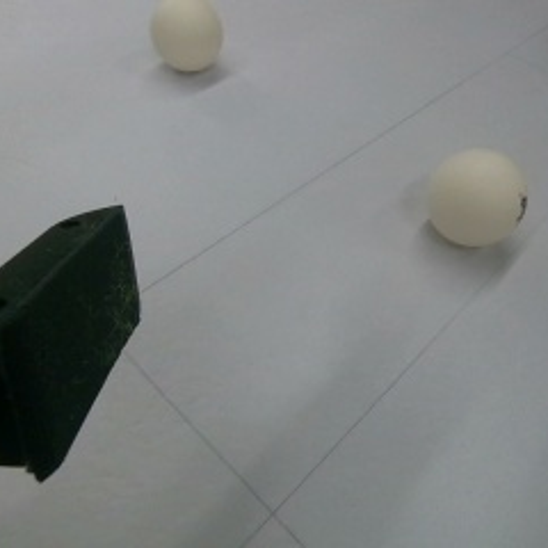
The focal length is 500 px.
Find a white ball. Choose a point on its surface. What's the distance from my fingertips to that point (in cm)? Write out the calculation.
Where the fingertips would meet: at (338, 252), depth ≈ 10.8 cm
White ball: at (476, 199), depth ≈ 19.1 cm
Ahead = object depth − fingertip depth = 19.1 − 10.8 = 8.3 cm
Right of the fingertips ≈ 5.7 cm
Down from the fingertips ≈ -2.4 cm
Straight-line distance = √(ahead² + right² + down²) = √(8.3² + 5.7² + (-2.4)²) = 10.4 cm
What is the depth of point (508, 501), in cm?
14.9
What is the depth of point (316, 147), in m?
0.253
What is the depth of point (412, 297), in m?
0.196
